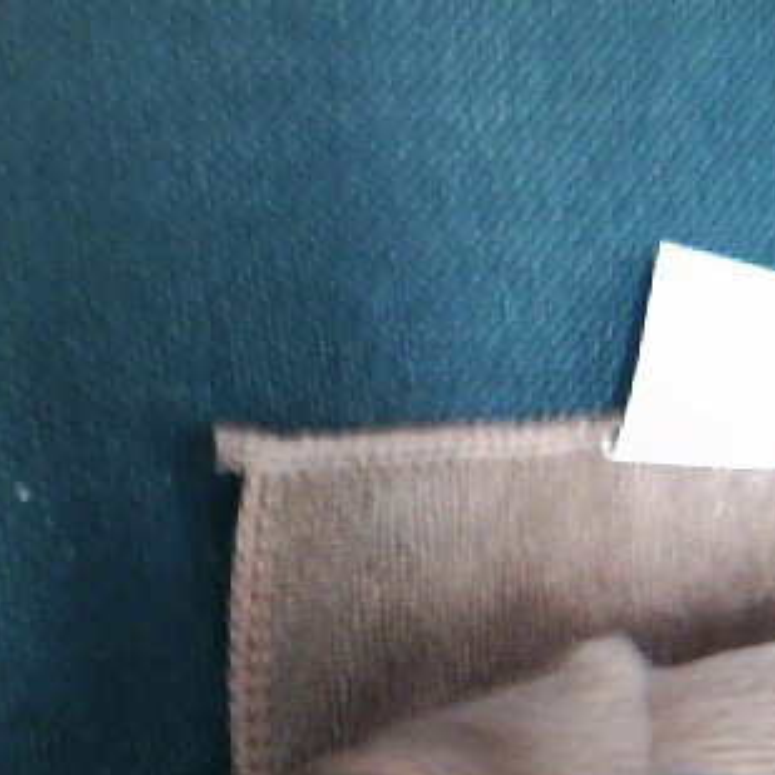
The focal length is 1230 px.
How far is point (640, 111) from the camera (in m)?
0.185
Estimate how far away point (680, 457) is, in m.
0.185
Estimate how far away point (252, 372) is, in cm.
16.3
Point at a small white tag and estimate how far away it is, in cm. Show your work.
Position in the image: (716, 359)
Edge pixels: (706, 464), (750, 263)
Apparent span = √((750 − 706)² + (464 − 263)²) = 206 px
True span ≈ 3.2 cm
Depth = focal length × true span ÷ apparent span = 1230 × 3.2 ÷ 206 = 19.1 cm
